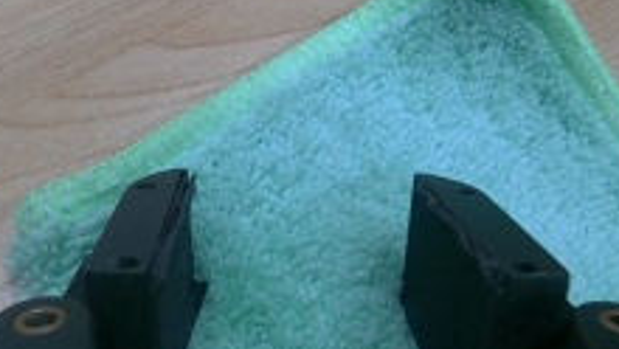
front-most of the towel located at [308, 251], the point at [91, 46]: the towel located at [308, 251]
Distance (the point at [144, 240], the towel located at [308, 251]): 3 centimetres
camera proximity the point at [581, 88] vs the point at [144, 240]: the point at [144, 240]
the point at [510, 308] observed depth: 7 centimetres
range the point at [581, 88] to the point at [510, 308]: 8 centimetres
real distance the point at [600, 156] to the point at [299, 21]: 7 centimetres
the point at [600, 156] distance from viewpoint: 13 centimetres
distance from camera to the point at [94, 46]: 13 centimetres
